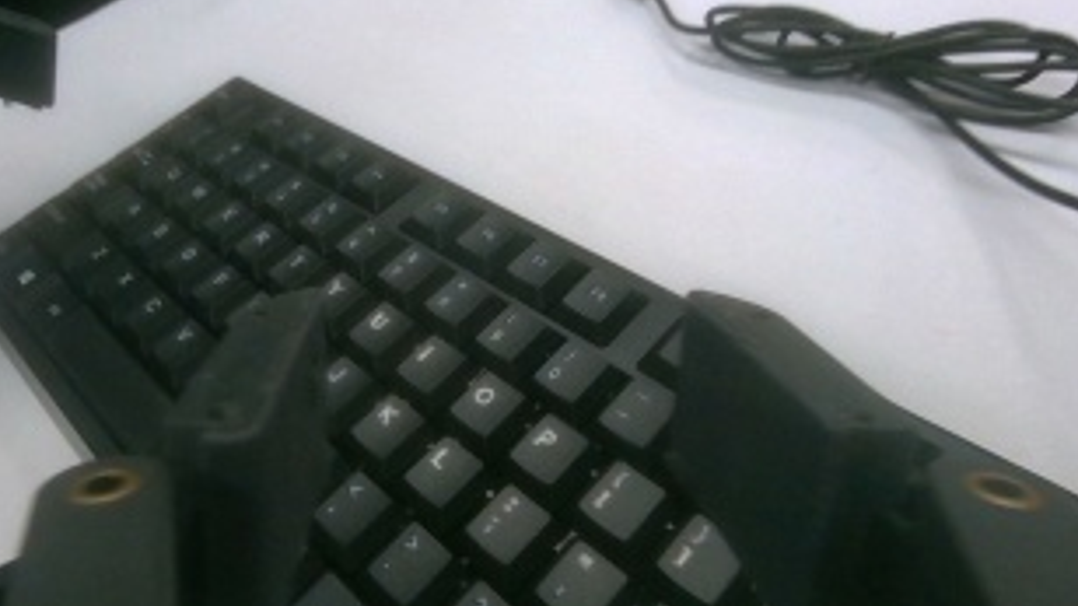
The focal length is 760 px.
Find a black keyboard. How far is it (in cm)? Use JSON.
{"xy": [523, 586], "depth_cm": 15.0}
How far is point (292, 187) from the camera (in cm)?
24.6
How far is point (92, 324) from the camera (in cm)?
22.6
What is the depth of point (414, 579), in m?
0.153
